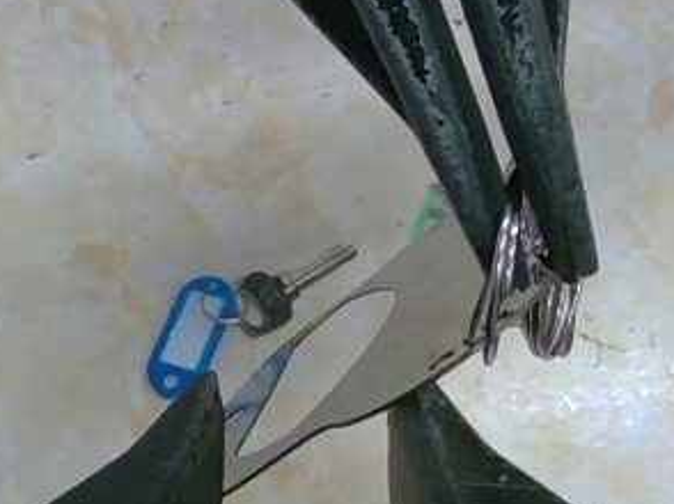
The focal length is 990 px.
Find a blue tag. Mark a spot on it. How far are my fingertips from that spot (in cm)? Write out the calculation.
Where the fingertips would meet: pixel (311, 392), depth ≈ 14.9 cm
Blue tag: pixel (205, 303), depth ≈ 37.3 cm
Forward = object depth - fingertip depth = 37.3 - 14.9 = 22.4 cm
Right of the fingertips ≈ -4.0 cm
Down from the fingertips ≈ -0.4 cm
Straight-line distance = √(forward² + right² + down²) = √(22.4² + (-4.0)² + (-0.4)²) = 22.8 cm
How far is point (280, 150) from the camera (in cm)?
40.5
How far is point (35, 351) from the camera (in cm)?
37.1
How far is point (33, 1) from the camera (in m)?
0.451
